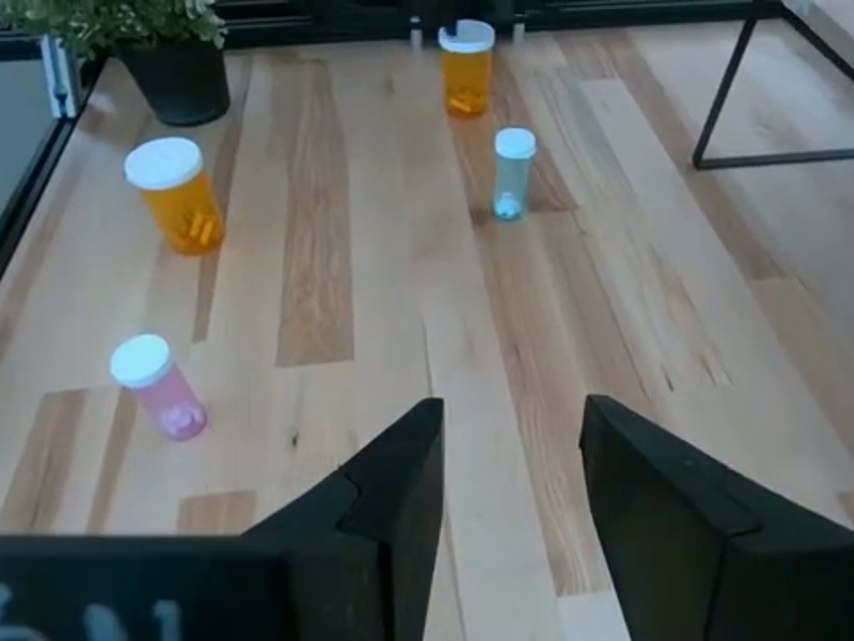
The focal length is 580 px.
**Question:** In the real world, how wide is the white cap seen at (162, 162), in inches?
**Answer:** 1.8 inches

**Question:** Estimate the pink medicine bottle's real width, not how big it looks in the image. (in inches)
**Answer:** 0.9 inches

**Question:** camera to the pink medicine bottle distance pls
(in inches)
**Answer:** 10.4 inches

